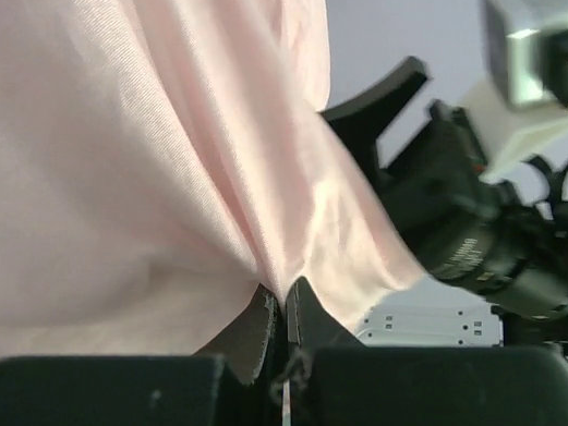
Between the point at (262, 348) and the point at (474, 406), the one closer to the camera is the point at (474, 406).
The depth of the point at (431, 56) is 75 centimeters.
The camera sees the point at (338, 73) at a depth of 82 centimeters.
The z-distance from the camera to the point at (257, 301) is 11 centimeters.
